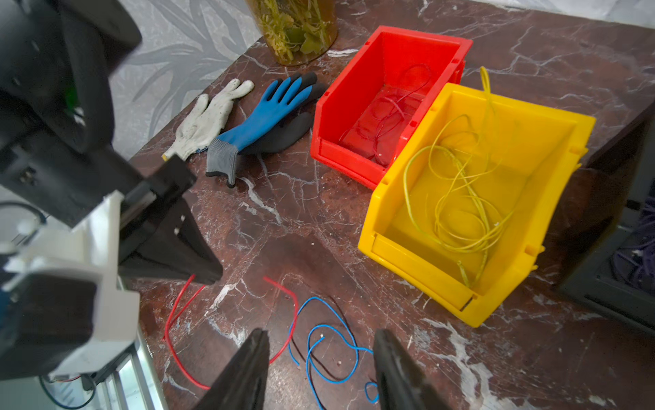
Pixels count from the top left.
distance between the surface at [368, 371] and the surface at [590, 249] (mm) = 201
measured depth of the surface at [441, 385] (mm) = 206
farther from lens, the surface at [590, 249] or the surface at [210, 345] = surface at [210, 345]
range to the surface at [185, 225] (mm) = 213
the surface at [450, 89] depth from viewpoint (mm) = 234
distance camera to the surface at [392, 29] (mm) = 298
